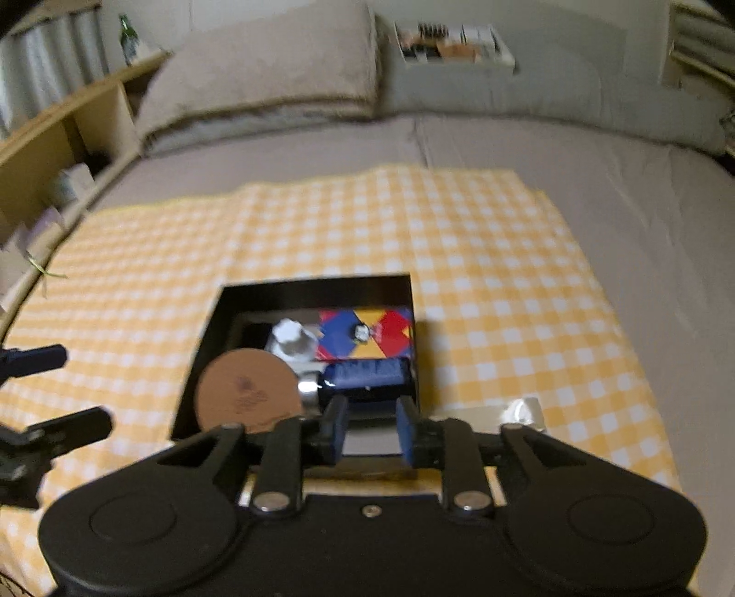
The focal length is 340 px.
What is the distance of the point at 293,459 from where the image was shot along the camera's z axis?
0.070 meters

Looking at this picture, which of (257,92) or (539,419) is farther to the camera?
(257,92)

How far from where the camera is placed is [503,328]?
0.352m

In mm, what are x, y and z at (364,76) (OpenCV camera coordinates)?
(-21, -583, 670)

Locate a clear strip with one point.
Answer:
(522, 411)

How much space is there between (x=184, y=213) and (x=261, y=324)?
376 mm

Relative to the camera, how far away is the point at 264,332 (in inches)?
14.19

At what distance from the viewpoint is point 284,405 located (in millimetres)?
279

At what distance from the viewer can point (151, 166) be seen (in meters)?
0.746

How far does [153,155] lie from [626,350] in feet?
3.895

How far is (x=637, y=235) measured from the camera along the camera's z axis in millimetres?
442

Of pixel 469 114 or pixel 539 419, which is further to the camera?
pixel 469 114

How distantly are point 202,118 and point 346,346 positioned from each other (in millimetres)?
832

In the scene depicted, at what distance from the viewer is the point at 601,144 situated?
2.224ft

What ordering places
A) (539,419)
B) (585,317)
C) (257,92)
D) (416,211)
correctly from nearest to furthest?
(539,419), (585,317), (416,211), (257,92)

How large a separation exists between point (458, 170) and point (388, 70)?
42.7 centimetres

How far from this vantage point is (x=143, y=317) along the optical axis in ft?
1.337

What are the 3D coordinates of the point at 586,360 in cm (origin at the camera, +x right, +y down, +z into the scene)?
(23.0, 4.5, 31.5)
